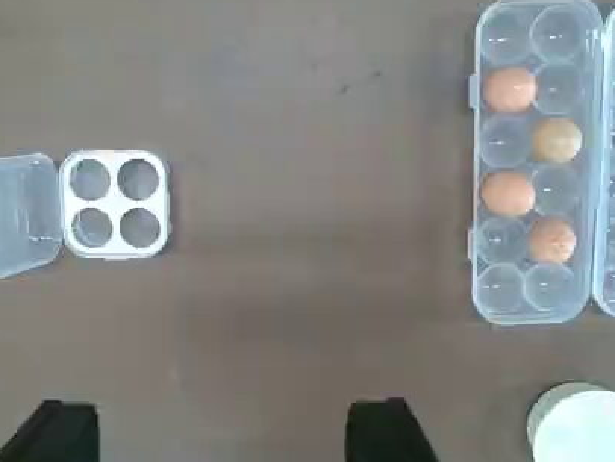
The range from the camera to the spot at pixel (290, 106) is 55.9 cm.
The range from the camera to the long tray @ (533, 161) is 55.9 cm.
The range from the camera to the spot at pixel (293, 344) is 60.8 cm.
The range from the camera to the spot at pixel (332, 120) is 56.3 cm.
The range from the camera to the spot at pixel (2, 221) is 49.2 cm.
